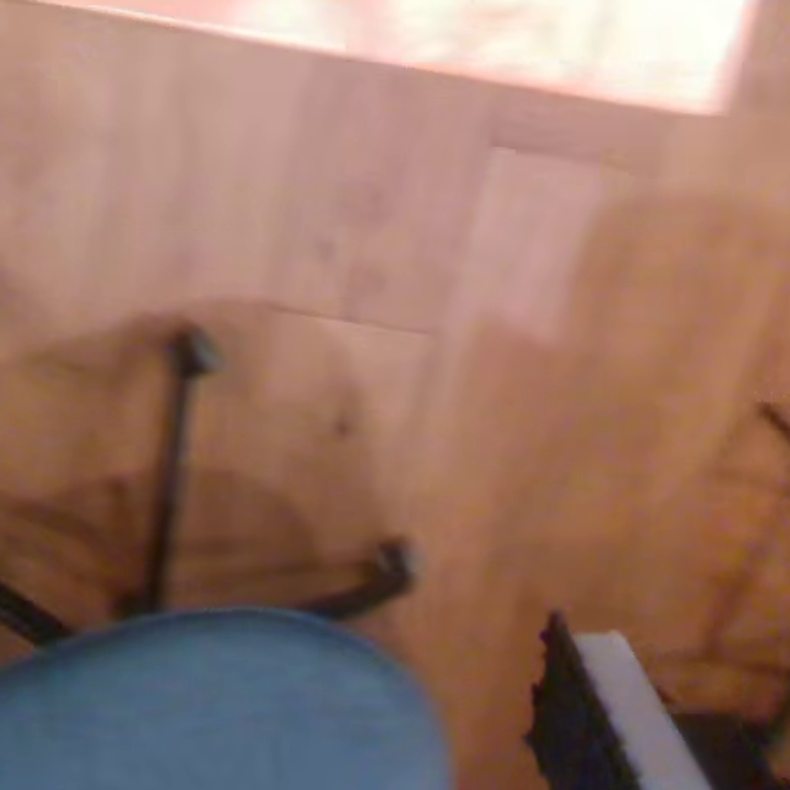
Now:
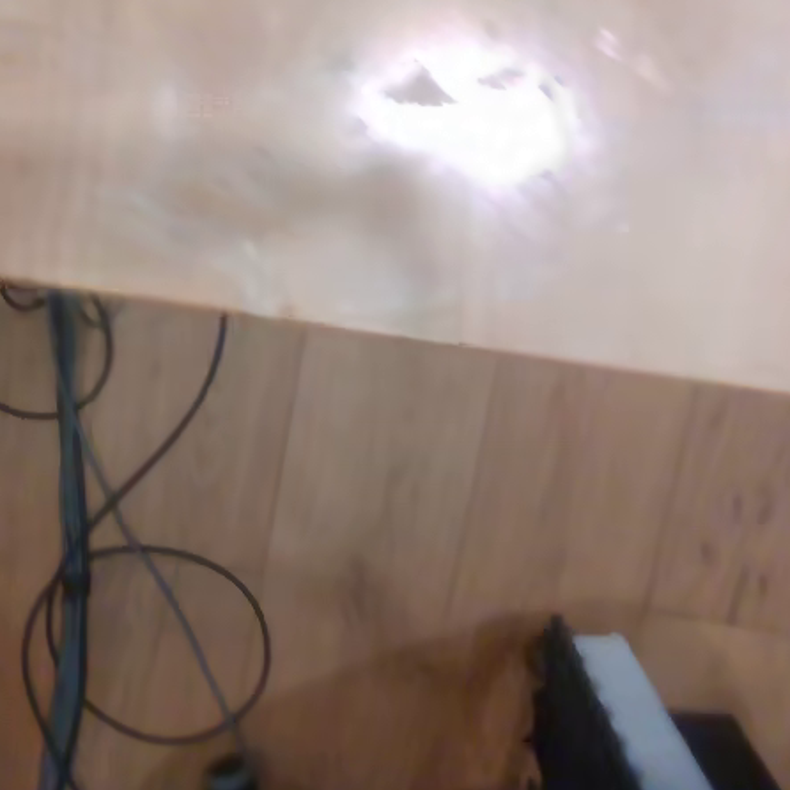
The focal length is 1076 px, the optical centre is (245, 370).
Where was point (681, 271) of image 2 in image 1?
out of view
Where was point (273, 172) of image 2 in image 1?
out of view
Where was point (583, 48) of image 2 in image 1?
out of view
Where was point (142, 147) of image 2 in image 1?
out of view
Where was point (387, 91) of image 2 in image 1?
out of view
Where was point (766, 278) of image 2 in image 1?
out of view
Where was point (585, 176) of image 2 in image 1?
out of view
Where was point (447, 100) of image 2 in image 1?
out of view
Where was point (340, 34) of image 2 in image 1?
out of view
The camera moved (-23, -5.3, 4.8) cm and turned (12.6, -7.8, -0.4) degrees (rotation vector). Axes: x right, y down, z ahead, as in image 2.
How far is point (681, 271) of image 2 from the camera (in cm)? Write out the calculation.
Same point in image 1: out of view, so can't triangulate
Depth by eye ≈ 29.6 cm
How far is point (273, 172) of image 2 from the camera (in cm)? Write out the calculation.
Same point in image 1: out of view, so can't triangulate
Depth by eye ≈ 29.0 cm
